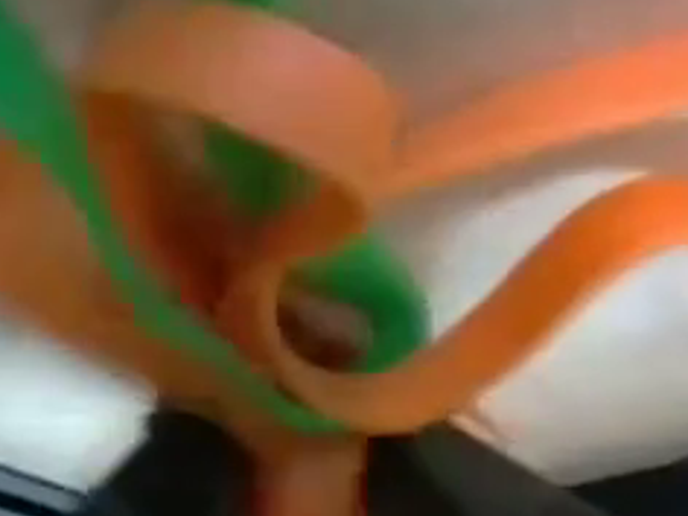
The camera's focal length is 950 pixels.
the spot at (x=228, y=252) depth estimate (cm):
7.8
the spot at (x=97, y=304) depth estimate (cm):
8.0
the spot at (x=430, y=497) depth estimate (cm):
8.3
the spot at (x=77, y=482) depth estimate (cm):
12.1
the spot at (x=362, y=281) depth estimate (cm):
8.6
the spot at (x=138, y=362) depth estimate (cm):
8.7
